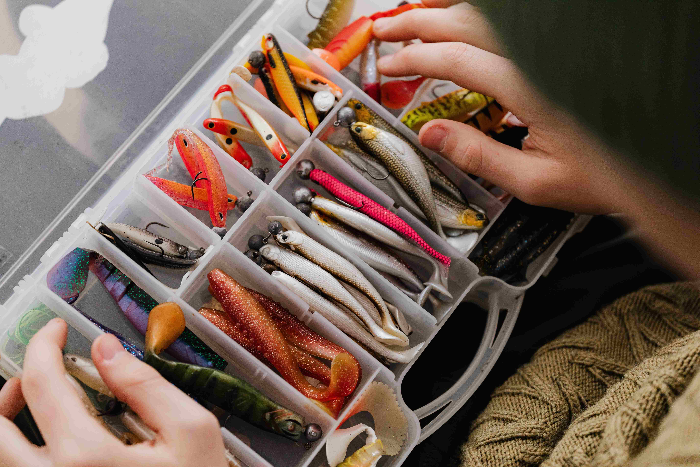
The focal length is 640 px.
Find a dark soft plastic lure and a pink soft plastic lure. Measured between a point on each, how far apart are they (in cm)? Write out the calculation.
Dark soft plastic lure: at (141, 311), depth ≈ 29.7 cm
Pink soft plastic lure: at (368, 207), depth ≈ 32.3 cm
Difference across the image ≈ 11.7 cm
Depth difference = 32.3 − 29.7 = 2.6 cm
Distance = √(difference across the image² + depth difference²) = √(11.7² + 2.6²) = 12.0 cm
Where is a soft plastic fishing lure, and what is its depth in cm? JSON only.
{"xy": [219, 382], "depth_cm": 27.4}
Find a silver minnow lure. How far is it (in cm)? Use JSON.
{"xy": [342, 320], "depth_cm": 31.1}
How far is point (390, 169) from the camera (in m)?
0.332
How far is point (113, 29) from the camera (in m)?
0.358
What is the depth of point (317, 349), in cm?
30.3
